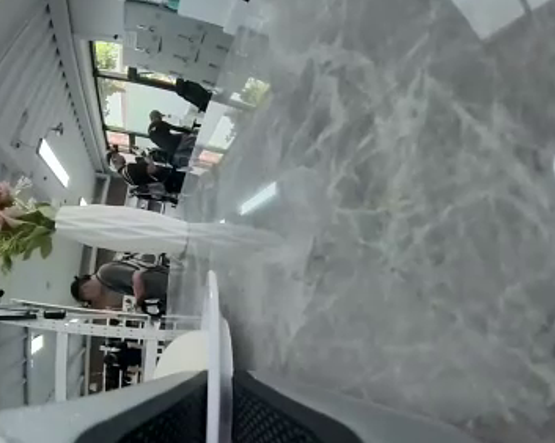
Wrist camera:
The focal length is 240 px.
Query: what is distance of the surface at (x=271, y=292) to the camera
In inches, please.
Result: 4.7
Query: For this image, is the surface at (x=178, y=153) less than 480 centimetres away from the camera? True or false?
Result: true
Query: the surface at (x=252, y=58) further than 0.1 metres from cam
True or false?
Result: true
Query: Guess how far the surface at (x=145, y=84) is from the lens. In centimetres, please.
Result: 343.2
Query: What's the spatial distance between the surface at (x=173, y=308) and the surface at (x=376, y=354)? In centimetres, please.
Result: 42.4
